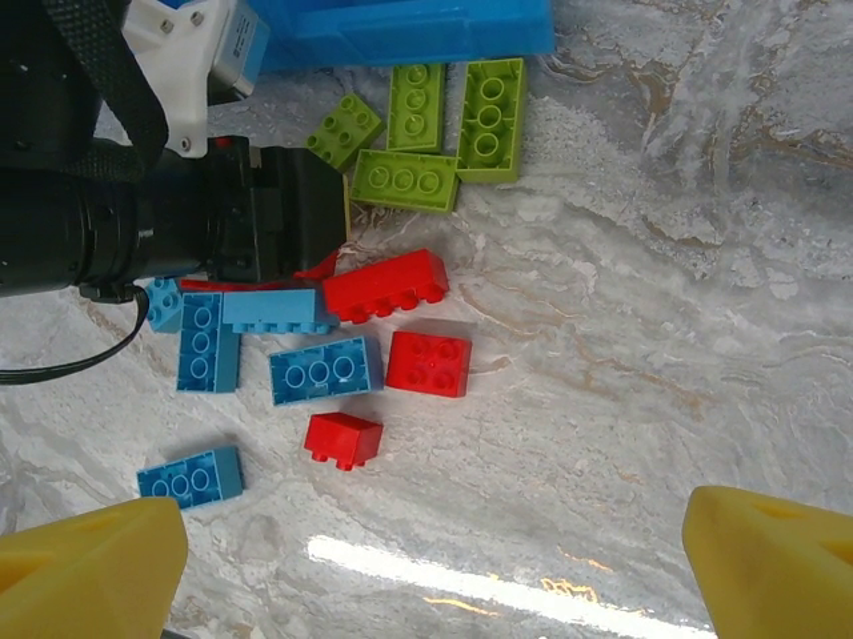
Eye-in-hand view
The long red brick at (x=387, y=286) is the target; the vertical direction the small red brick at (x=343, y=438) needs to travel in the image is up.
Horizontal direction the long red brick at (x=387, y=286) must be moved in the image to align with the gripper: right.
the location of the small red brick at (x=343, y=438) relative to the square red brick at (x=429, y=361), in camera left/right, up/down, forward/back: 47 mm left, 41 mm down and 3 mm back
